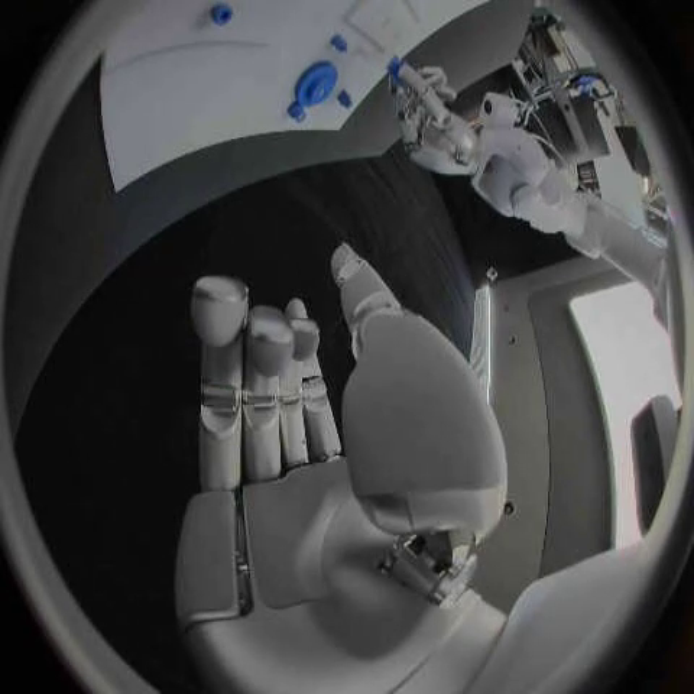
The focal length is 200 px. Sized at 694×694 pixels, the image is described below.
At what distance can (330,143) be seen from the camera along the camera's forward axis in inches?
14.05

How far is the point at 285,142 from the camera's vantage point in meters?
0.26

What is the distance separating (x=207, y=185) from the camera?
0.22 metres

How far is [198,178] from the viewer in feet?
0.62

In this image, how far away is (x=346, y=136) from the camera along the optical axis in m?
0.37

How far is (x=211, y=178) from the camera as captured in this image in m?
0.21
